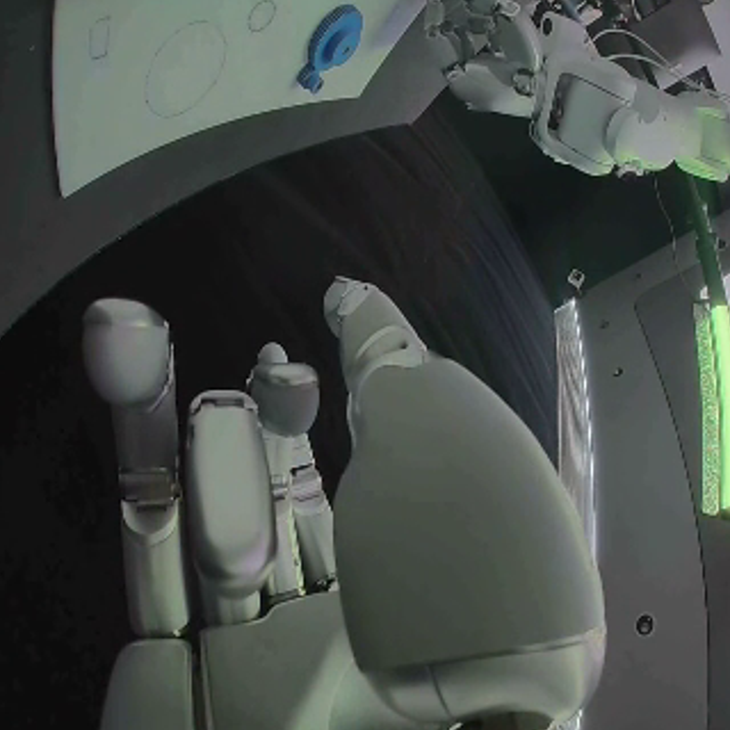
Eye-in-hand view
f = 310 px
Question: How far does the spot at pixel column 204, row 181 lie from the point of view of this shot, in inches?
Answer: That's 11 inches.

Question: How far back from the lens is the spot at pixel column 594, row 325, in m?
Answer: It's 2.39 meters away.

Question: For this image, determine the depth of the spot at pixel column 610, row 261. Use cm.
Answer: Around 253 centimeters.

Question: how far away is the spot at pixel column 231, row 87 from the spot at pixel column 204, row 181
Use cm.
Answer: Somewhere around 11 centimeters.

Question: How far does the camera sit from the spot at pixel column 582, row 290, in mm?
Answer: Approximately 2764 millimeters.

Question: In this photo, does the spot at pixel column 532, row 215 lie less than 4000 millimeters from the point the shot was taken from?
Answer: yes

